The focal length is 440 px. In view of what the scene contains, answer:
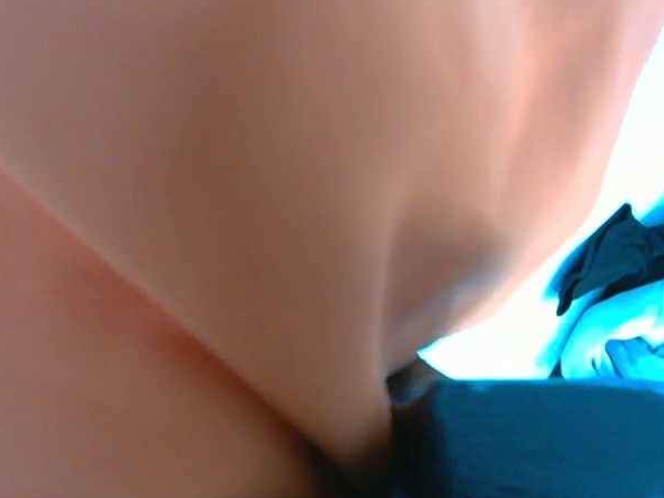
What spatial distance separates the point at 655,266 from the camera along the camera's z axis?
1.909ft

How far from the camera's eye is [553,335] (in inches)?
24.93

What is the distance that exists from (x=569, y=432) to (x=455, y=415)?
0.024 m

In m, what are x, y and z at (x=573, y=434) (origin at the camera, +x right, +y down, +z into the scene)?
(0.020, 0.015, 0.035)

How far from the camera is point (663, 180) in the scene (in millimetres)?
552

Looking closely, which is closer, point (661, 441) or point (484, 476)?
point (661, 441)

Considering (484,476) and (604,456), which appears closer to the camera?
(604,456)

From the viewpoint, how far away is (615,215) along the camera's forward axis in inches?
20.86

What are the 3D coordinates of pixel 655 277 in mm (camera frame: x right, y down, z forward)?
(446, 40, 589)

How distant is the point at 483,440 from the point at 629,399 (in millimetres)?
22

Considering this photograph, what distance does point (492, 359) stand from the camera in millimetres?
567

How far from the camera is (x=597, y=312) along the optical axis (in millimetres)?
605

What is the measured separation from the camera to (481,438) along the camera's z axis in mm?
50

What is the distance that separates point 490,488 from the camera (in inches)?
2.12

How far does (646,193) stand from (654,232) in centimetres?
6.9

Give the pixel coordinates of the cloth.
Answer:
[257, 200]
